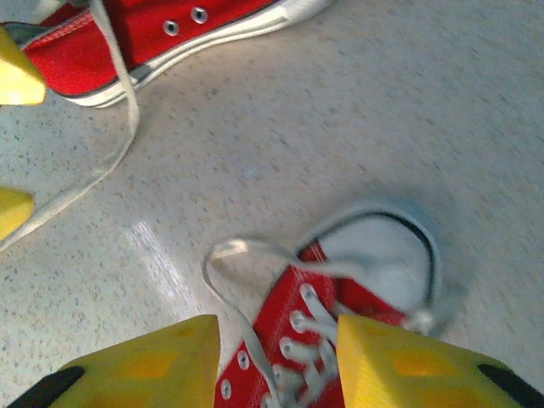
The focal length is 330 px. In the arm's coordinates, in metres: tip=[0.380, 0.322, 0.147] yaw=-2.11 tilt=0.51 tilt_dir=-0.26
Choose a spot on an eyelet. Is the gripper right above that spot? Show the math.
Eyelet: pixel (199, 14)
Going straight down, the gripper lands at: (303, 273)
Gap right in the picture ≈ -0.062 m
Gap up in the picture ≈ 0.155 m
Picture right, in the arm's axes = (cos(yaw), sin(yaw)) = (cos(-2.11), sin(-2.11)) = (-0.513, -0.858)
Picture up, in the arm's axes = (-sin(yaw), cos(yaw)) = (0.858, -0.513)
Move = gap right * picture right + gap up * picture up = -0.062 * (-0.513, -0.858) + 0.155 * (0.858, -0.513) = (0.165, -0.026) m
New position = tip + move = (0.380, 0.322) + (0.165, -0.026) = (0.545, 0.296) m
Length of the move = sqrt(0.165^2 + (-0.026)^2) = 0.167 m
Lined up (within 0.02 m)? 0.167 >= 0.02, so no
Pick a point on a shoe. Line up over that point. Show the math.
Shoe: pixel (369, 263)
Going straight down, the gripper lands at: (303, 273)
Gap right in the picture ≈ 0.037 m
Gap up in the picture ≈ 0.007 m
Picture right, in the arm's axes = (cos(yaw), sin(yaw)) = (cos(-2.11), sin(-2.11)) = (-0.513, -0.858)
Picture up, in the arm's axes = (-sin(yaw), cos(yaw)) = (0.858, -0.513)
Move = gap right * picture right + gap up * picture up = 0.037 * (-0.513, -0.858) + 0.007 * (0.858, -0.513) = (-0.013, -0.035) m
New position = tip + move = (0.380, 0.322) + (-0.013, -0.035) = (0.367, 0.287) m
Length of the move = sqrt((-0.013)^2 + (-0.035)^2) = 0.037 m
Already lined up (within 0.02 m)? 0.037 >= 0.02, so no
